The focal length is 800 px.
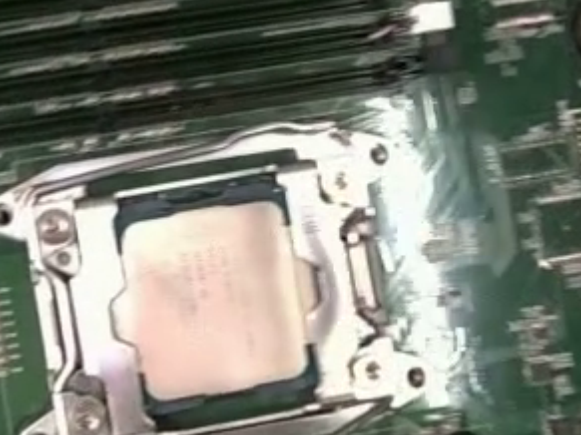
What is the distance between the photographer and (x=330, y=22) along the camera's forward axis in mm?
200

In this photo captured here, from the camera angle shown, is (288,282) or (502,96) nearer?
(288,282)

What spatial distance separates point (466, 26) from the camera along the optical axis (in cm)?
21.0

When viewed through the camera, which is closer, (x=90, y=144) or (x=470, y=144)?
(x=90, y=144)

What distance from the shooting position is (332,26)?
200mm

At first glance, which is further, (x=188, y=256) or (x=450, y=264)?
(x=450, y=264)

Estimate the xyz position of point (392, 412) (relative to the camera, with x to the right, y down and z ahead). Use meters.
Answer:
(0.024, 0.048, 0.203)

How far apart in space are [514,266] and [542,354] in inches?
0.92

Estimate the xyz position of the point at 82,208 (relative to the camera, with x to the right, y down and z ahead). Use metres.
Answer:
(-0.049, -0.002, 0.183)

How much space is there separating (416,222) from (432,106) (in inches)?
1.16

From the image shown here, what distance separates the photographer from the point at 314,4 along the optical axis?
0.197 metres

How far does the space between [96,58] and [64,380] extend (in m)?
0.078

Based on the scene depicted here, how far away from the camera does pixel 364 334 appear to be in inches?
7.77

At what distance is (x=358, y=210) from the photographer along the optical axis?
198mm

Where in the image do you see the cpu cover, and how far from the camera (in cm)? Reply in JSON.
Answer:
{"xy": [86, 324], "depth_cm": 18.2}

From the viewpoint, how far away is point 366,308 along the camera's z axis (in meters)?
0.198

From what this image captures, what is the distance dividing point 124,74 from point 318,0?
0.051 m

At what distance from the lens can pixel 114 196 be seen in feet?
0.608
